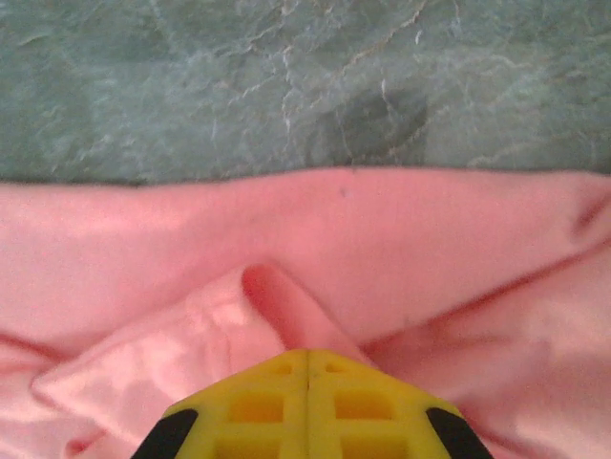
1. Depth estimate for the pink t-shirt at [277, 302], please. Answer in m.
Approximately 0.11 m.
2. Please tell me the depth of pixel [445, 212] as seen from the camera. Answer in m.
Approximately 0.09 m.
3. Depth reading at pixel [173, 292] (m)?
Approximately 0.11 m.
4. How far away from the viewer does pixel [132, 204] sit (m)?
Approximately 0.11 m.
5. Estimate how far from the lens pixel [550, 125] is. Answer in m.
Approximately 0.09 m.
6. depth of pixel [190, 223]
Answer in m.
Approximately 0.11 m.
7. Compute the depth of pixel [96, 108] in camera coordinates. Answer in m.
Approximately 0.11 m.
